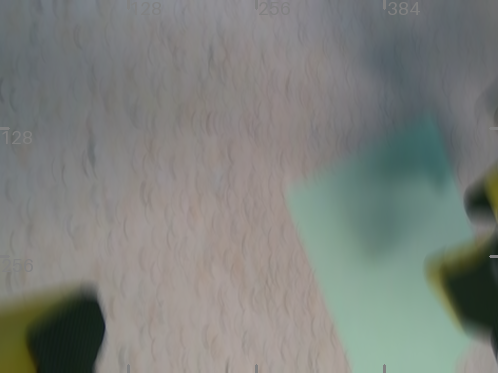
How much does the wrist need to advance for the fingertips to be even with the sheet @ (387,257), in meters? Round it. 0.17 m.
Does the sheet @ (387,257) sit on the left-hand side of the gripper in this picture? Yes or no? No.
